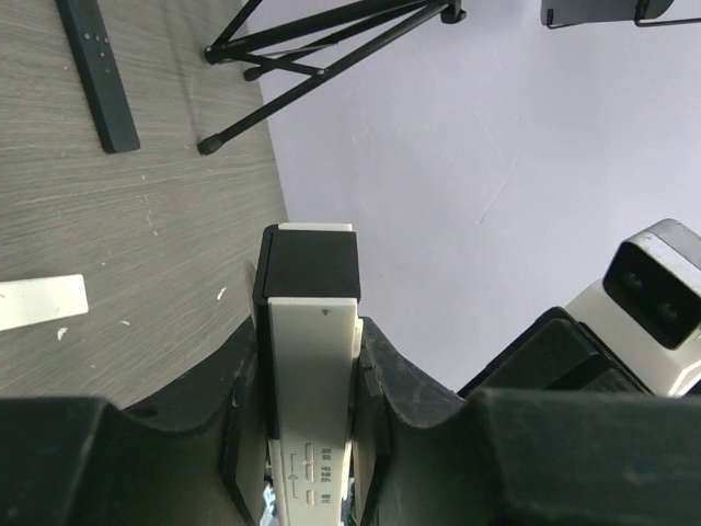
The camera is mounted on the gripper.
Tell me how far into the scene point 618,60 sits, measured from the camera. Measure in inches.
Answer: The depth is 27.7 inches.
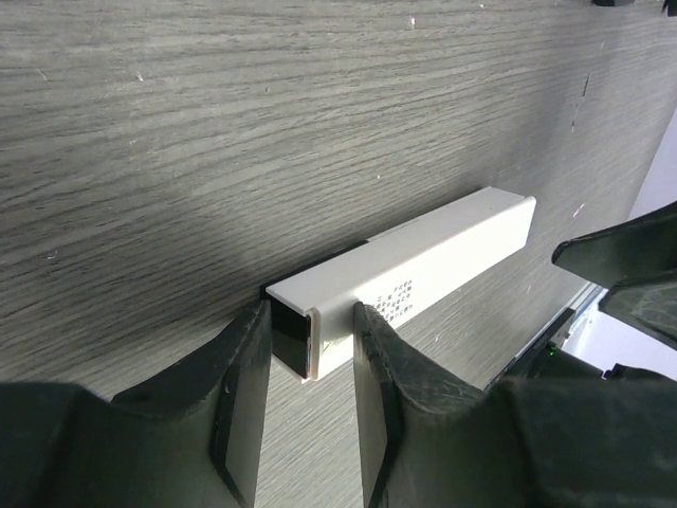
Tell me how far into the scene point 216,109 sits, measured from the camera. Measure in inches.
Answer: The depth is 4.3 inches.
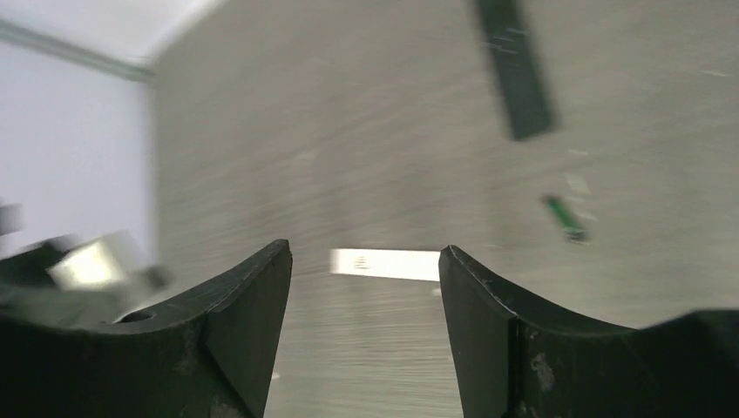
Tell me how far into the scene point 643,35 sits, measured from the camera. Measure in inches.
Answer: The depth is 10.9 inches.
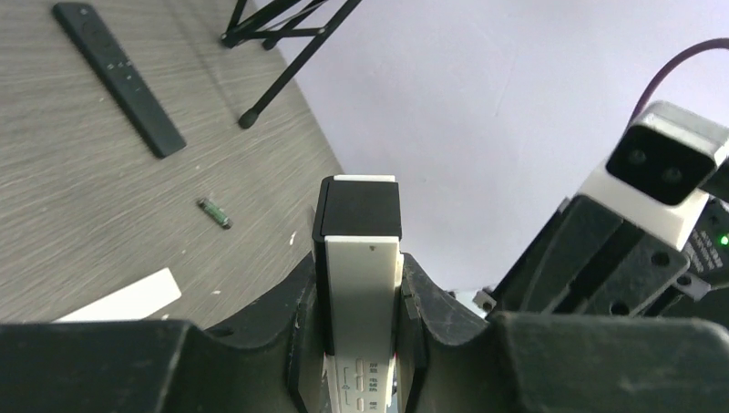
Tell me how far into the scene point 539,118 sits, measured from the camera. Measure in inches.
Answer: The depth is 28.4 inches.
